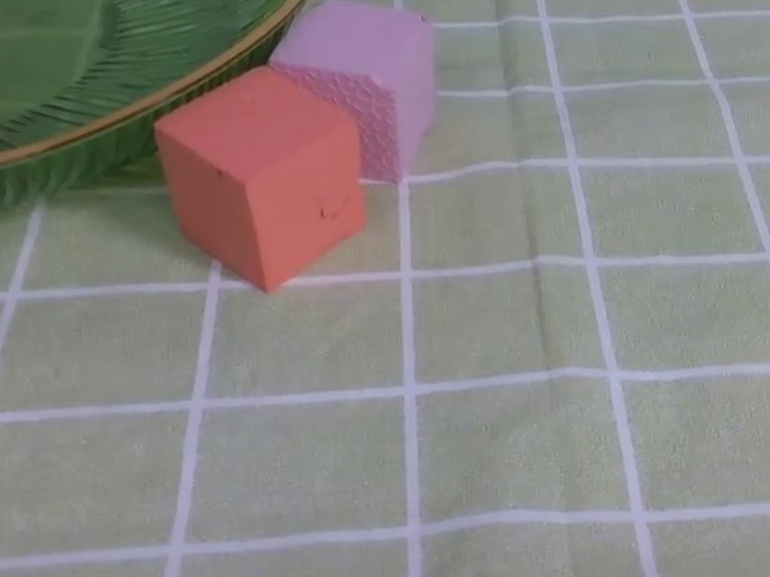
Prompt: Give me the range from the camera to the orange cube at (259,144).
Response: 31.5 centimetres.

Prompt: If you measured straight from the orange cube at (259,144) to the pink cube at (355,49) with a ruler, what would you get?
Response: 4.8 centimetres.

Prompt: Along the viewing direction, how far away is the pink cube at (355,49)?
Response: 34.7 centimetres.

